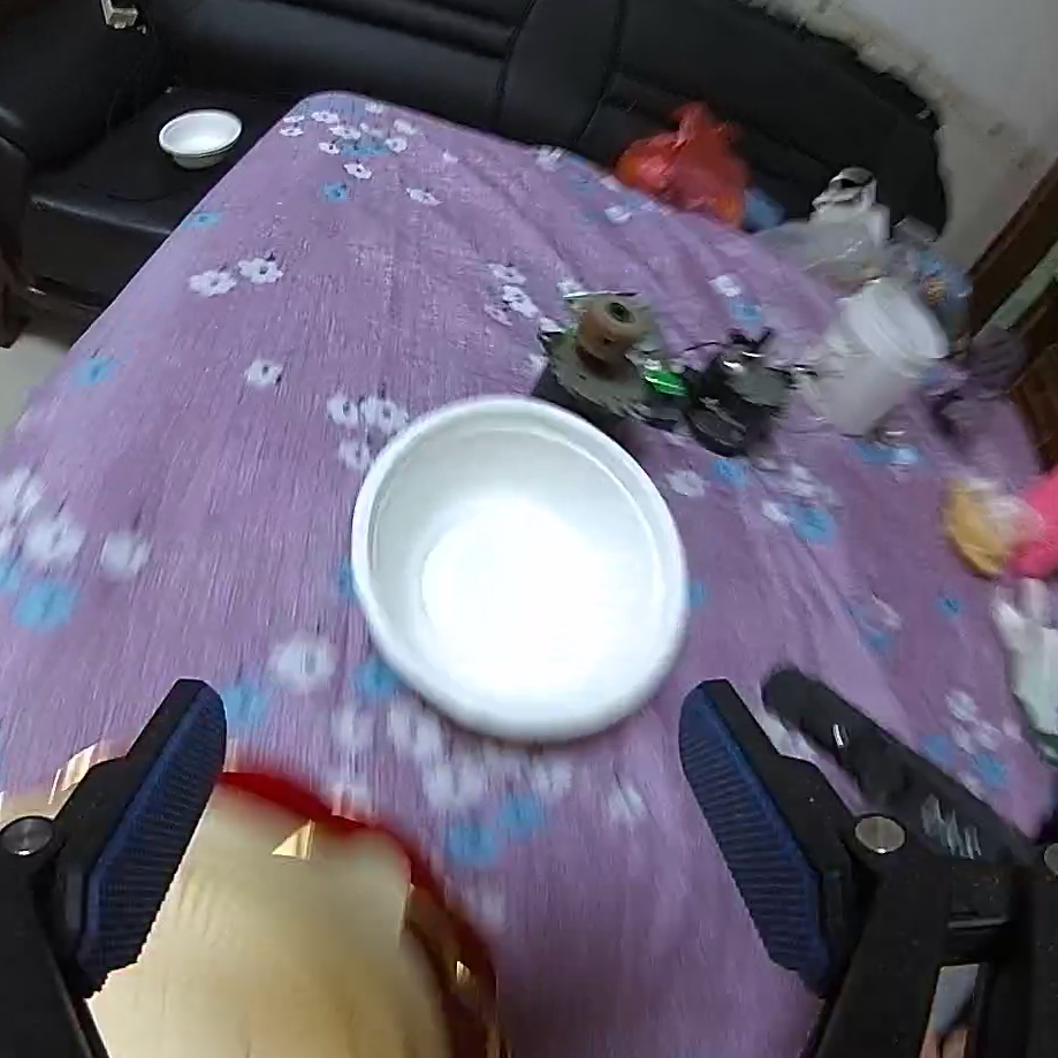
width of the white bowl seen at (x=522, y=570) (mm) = 154
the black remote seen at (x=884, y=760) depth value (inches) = 6.8
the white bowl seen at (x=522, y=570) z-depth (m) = 0.343
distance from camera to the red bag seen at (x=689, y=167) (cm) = 100.7
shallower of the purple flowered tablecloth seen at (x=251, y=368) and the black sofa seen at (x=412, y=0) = purple flowered tablecloth
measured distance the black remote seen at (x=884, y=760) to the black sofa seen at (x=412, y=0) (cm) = 140.6
